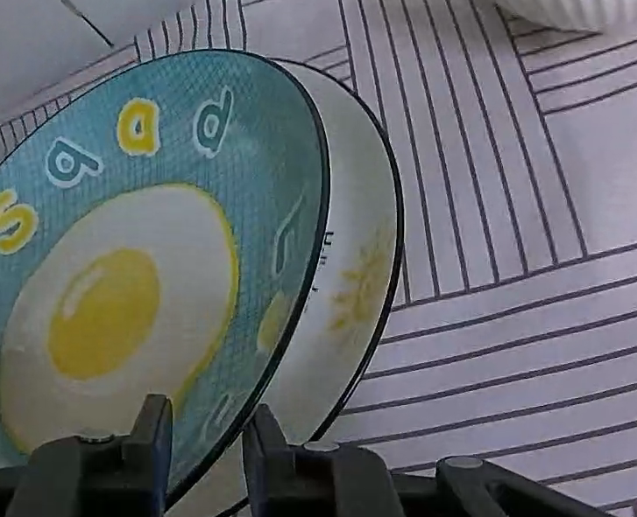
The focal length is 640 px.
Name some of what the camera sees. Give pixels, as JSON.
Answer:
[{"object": "white plate", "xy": [354, 264]}]

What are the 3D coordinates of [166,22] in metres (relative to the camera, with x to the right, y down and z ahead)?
(-0.088, -0.144, 0.372)

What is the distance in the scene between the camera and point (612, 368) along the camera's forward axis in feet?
0.590

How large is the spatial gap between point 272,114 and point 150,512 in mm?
132

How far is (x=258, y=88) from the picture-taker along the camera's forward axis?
0.638 ft

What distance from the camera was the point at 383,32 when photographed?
0.290 meters

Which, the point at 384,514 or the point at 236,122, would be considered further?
the point at 236,122

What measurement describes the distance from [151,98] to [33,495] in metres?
0.181

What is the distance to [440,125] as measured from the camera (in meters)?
0.250

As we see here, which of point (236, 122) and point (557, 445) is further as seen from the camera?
point (236, 122)

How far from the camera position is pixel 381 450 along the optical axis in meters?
0.200

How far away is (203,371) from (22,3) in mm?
308

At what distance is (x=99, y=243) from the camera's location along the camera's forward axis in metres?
0.238

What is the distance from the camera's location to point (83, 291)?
0.772 feet

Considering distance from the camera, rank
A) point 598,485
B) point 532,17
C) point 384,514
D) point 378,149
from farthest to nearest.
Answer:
point 532,17, point 378,149, point 598,485, point 384,514

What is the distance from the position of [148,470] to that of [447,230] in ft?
0.521

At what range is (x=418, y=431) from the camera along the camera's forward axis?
0.198 m

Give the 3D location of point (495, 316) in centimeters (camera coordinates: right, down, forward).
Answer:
(5.7, 1.8, 20.5)
